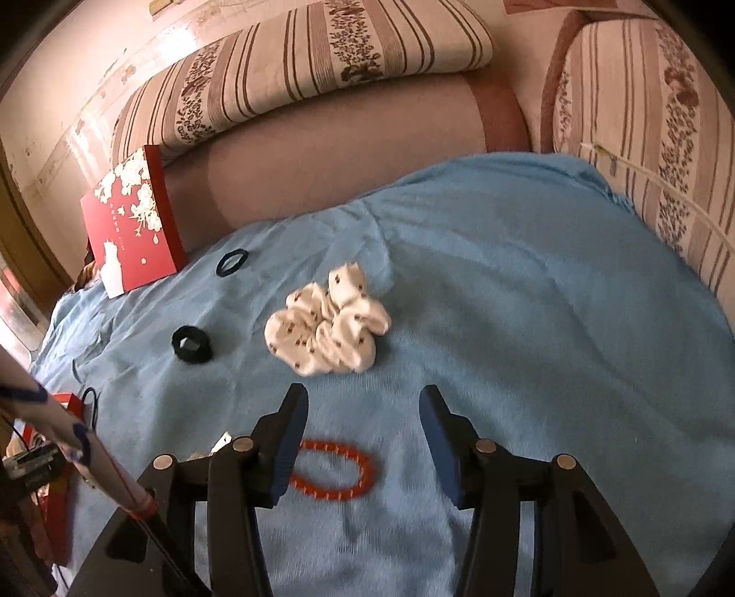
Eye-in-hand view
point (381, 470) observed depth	148 mm
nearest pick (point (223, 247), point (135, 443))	point (135, 443)
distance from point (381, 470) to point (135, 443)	239 mm
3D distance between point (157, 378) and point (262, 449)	239 mm
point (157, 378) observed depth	228 mm
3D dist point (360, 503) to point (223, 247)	400 mm
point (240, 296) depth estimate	285 mm
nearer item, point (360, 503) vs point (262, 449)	point (262, 449)
